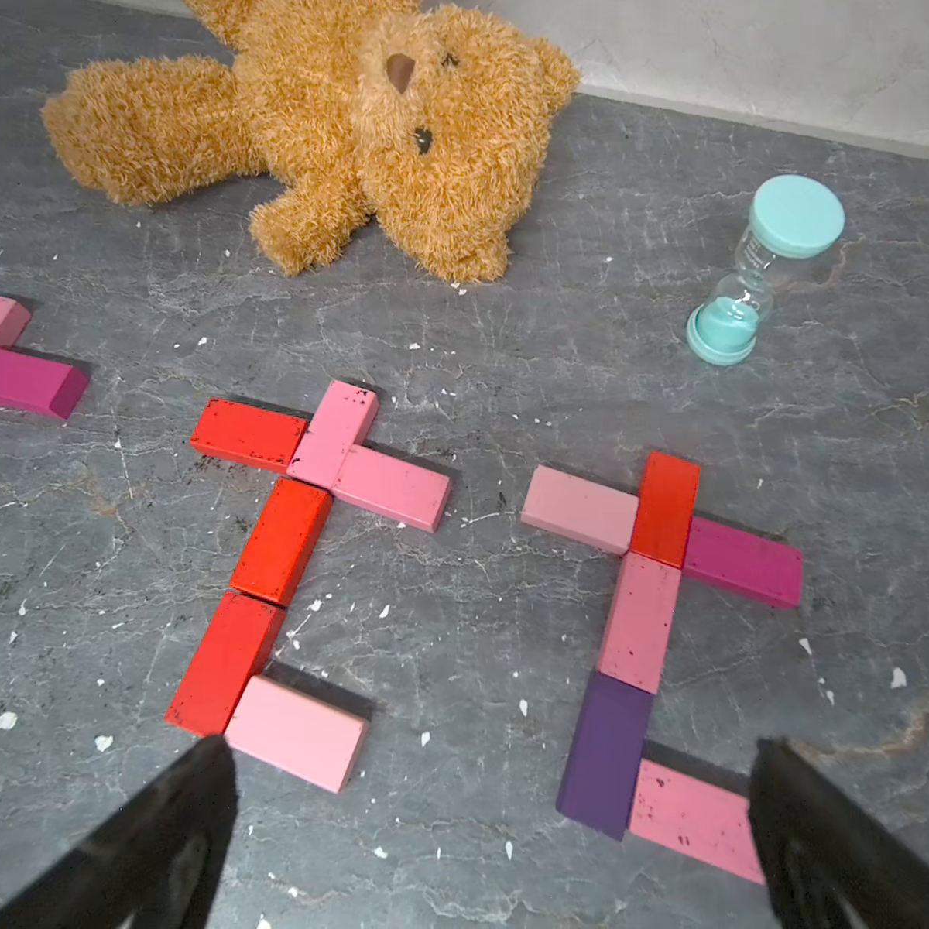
Is the teddy bear seen at (395, 107) located on the left relative to the gripper in this image?
A. Yes
B. No
A.
How far sideways, vertically and forward or back is the purple block seen at (597, 791) from the tool tip?
A. 0.043 meters left, then 0.140 meters down, then 0.087 meters forward
B. 0.043 meters left, then 0.140 meters up, then 0.087 meters forward
C. 0.043 meters right, then 0.140 meters up, then 0.087 meters forward
D. 0.043 meters right, then 0.140 meters down, then 0.087 meters forward
D.
The teddy bear seen at (395, 107): how far in front of the fingers, along the direction the hand points?
A. 0.443 meters
B. 0.166 meters
C. 0.271 meters
D. 0.724 meters
C.
